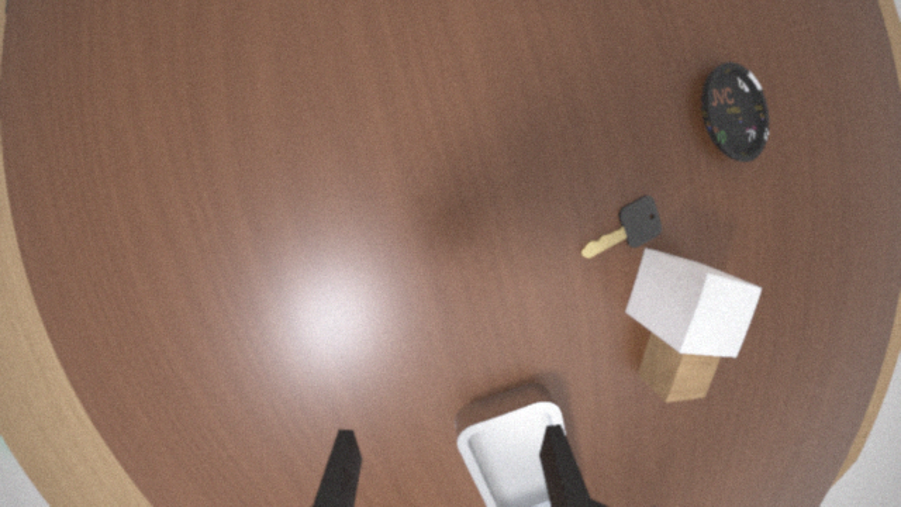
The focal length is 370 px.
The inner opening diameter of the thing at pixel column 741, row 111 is 64 mm.
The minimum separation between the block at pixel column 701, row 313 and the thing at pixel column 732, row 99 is 78 mm.
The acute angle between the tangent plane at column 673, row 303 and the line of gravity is 0 degrees.
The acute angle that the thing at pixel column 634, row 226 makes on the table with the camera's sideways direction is 26 degrees.
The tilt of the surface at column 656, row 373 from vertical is 0 degrees.
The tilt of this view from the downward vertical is 13 degrees.
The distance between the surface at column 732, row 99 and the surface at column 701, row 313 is 165 mm.
